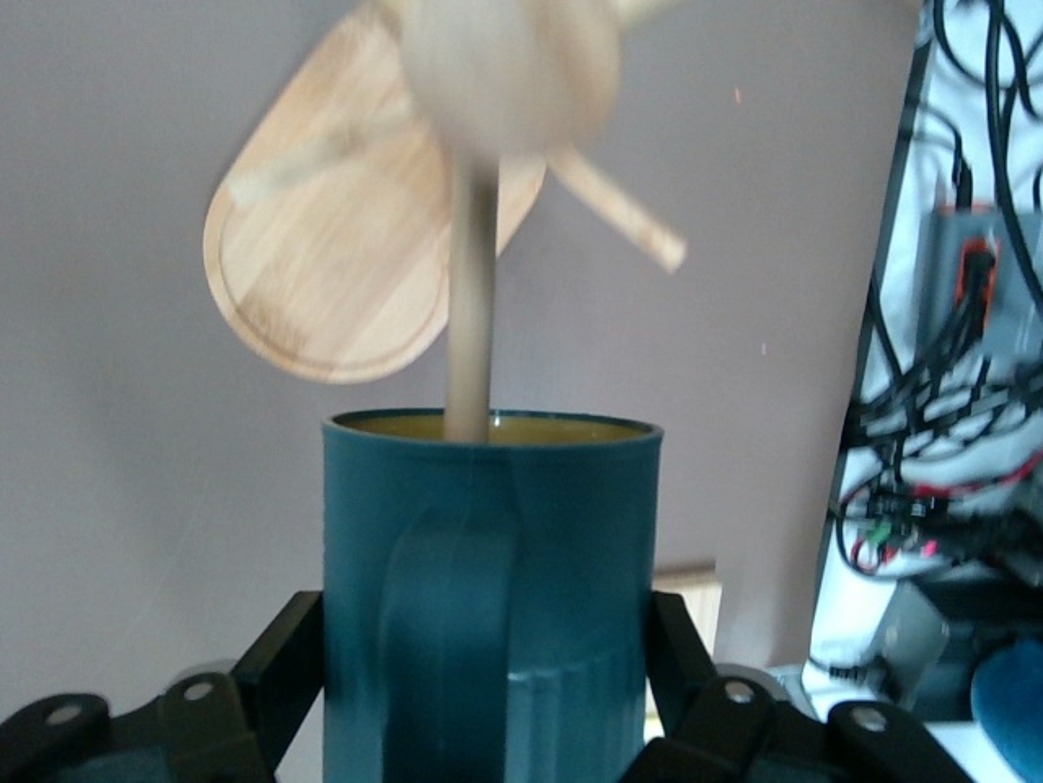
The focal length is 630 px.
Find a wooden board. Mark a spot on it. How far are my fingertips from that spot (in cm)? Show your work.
Where the fingertips would meet: at (487, 637), depth ≈ 16.4 cm
Wooden board: at (328, 269), depth ≈ 35.1 cm
Ahead = object depth - fingertip depth = 35.1 - 16.4 = 18.7 cm
Right of the fingertips ≈ -10.0 cm
Down from the fingertips ≈ -13.4 cm
Straight-line distance = √(ahead² + right² + down²) = √(18.7² + (-10.0)² + (-13.4)²) = 25.1 cm
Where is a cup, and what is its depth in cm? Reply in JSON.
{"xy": [486, 594], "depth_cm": 9.0}
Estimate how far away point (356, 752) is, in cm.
11.5
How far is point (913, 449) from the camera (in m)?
0.458
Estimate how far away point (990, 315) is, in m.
0.381
